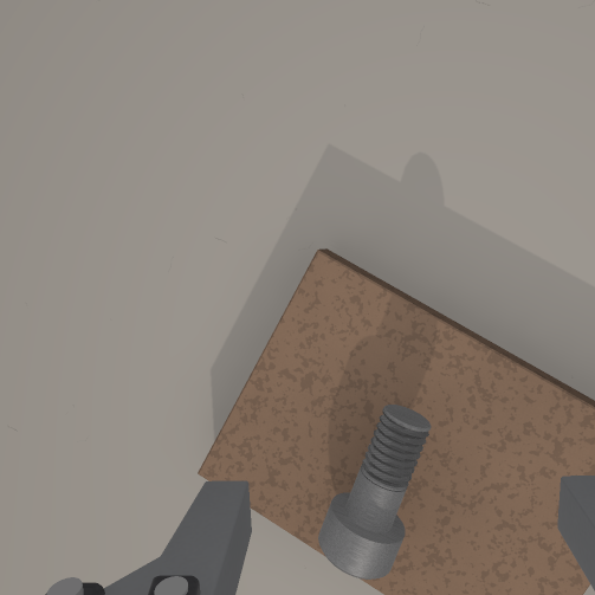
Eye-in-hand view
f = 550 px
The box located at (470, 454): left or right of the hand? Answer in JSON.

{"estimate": "right"}

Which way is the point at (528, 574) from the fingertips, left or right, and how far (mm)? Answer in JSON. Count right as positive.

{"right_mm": 63}

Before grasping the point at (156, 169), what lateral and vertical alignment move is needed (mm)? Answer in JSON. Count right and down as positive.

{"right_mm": -101, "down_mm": -64}

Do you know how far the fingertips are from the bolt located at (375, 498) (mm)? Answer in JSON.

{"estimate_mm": 102}

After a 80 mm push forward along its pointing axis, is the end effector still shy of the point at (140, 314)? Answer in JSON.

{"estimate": true}

